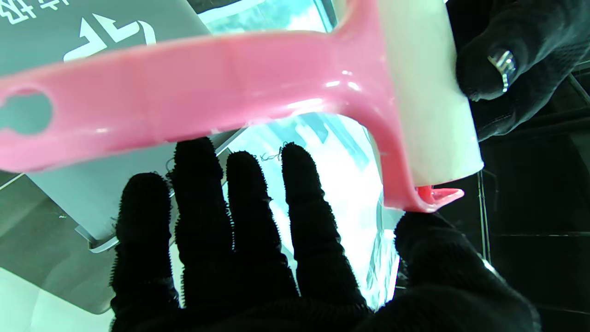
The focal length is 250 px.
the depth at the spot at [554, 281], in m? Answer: 1.916 meters, roughly.
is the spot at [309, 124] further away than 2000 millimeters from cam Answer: no
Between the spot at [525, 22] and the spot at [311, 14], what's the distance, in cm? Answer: Roughly 99.6 centimeters.
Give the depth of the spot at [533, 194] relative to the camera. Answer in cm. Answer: It's roughly 236.3 centimeters from the lens.
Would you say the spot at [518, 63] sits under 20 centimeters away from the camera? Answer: yes
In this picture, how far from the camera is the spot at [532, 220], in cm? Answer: 225.2 centimeters, roughly.
